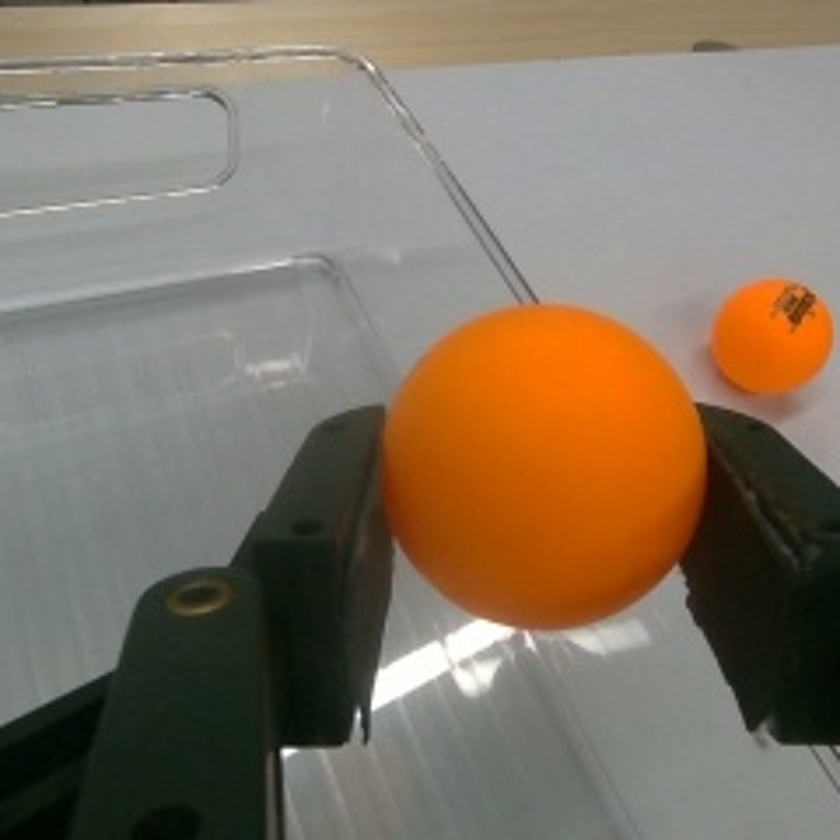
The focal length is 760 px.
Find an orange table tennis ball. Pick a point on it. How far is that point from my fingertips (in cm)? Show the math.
Where the fingertips would meet: pixel (527, 470), depth ≈ 11.4 cm
Orange table tennis ball: pixel (540, 425), depth ≈ 7.3 cm
Forward = object depth − fingertip depth = 7.3 − 11.4 = -4.1 cm
Right of the fingertips ≈ -0.2 cm
Down from the fingertips ≈ -0.7 cm
Total distance = √(forward² + right² + down²) = √((-4.1)² + (-0.2)² + (-0.7)²) = 4.2 cm
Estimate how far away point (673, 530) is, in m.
0.077
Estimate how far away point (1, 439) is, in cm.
20.4
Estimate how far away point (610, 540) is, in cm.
7.3
